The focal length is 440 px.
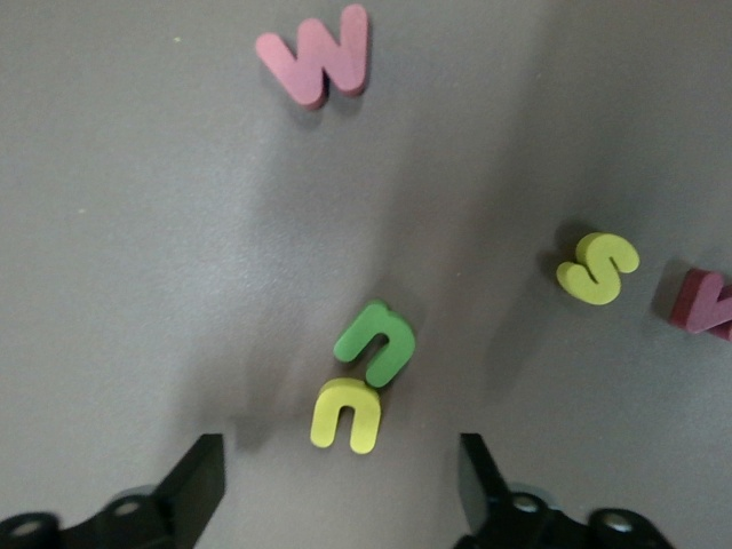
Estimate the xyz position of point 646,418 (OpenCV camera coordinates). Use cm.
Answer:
(10.4, 5.2, 16.4)

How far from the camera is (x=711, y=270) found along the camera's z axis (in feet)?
0.514

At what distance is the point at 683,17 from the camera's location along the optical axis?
144mm

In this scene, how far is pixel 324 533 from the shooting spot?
16.8 centimetres

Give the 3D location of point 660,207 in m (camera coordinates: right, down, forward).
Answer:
(0.101, -0.025, 0.153)

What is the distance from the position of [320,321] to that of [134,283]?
6.6 cm

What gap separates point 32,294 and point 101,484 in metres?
0.074

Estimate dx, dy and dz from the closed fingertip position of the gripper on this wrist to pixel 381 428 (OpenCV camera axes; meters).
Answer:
(0.015, -0.008, -0.002)

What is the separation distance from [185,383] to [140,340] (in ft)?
0.073

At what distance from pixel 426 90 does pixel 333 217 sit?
0.052 m

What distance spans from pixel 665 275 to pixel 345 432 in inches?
5.04

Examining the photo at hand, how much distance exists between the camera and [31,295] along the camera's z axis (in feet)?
0.500

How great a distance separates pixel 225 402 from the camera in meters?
0.160

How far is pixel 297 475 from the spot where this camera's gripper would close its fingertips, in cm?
2.0

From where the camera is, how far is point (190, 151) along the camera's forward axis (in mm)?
147

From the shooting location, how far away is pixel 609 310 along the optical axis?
15.8cm

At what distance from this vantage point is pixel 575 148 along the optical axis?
0.490ft

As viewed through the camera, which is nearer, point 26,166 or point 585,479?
point 26,166

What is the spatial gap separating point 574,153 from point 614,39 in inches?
1.51

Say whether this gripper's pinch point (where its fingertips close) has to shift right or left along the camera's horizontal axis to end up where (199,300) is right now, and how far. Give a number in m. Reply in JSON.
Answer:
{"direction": "left", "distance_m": 0.049}

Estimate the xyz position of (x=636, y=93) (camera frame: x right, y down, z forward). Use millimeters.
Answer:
(89, -62, 147)

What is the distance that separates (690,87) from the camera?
0.483 feet

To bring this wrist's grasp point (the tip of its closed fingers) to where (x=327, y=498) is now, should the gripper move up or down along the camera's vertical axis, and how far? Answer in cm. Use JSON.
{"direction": "down", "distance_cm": 2.0}

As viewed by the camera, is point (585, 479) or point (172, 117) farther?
point (585, 479)
